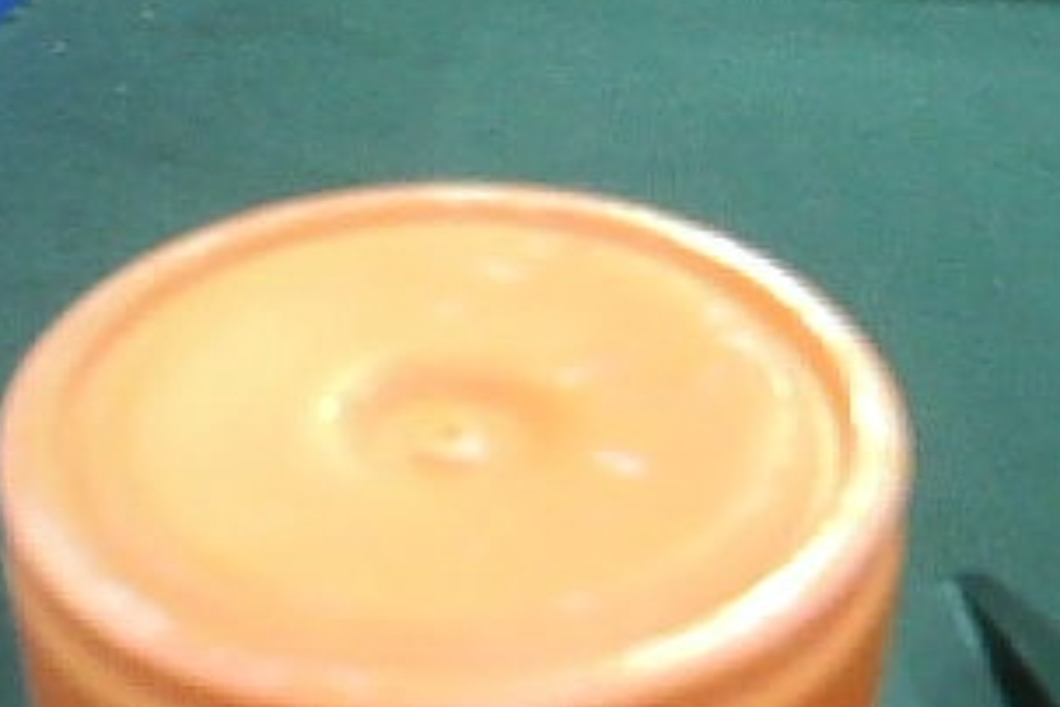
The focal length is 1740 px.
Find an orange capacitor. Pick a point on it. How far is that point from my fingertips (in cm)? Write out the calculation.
Where the fingertips would meet: pixel (438, 655), depth ≈ 12.0 cm
Orange capacitor: pixel (456, 600), depth ≈ 7.9 cm
Forward = object depth - fingertip depth = 7.9 - 12.0 = -4.1 cm
Right of the fingertips ≈ 0.1 cm
Down from the fingertips ≈ -1.3 cm
Distance = √(forward² + right² + down²) = √((-4.1)² + 0.1² + (-1.3)²) = 4.3 cm
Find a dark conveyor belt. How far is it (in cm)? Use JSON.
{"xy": [995, 285], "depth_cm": 74.3}
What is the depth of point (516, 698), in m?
0.075
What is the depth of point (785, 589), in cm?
8.0
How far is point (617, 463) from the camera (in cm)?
8.7
